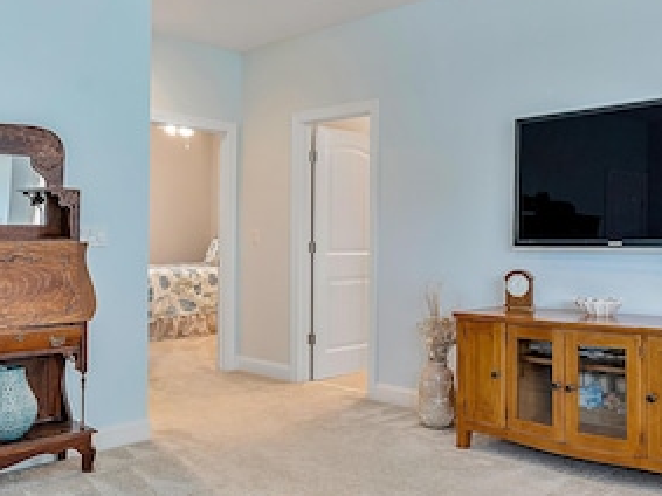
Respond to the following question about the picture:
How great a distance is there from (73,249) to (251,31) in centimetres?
251

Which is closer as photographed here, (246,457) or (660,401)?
(660,401)

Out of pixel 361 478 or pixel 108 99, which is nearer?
pixel 361 478

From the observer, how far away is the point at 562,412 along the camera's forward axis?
10.7ft

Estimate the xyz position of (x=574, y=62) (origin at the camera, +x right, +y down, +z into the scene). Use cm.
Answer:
(133, -101, 374)

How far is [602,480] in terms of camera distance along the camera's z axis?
10.3ft

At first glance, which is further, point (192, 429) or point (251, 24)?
point (251, 24)

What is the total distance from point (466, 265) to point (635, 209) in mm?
1152

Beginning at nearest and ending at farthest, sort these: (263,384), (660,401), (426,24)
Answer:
1. (660,401)
2. (426,24)
3. (263,384)

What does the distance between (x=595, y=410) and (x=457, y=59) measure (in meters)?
2.29

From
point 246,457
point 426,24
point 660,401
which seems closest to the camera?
point 660,401

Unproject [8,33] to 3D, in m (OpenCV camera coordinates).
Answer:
(-1.51, -1.02, 3.52)

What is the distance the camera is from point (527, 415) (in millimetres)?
3417

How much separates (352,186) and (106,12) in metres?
2.41

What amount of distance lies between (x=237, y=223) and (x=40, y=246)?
2.68 metres

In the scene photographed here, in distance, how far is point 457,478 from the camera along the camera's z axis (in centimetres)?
321

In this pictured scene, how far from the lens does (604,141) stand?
352cm

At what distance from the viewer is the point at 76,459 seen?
3.64m

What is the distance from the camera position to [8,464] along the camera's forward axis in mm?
3225

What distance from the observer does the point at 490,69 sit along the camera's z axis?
416cm

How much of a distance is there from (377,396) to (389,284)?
0.76 m

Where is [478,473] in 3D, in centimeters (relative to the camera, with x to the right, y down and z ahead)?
(70, 106, 328)

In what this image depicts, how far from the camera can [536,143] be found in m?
3.85
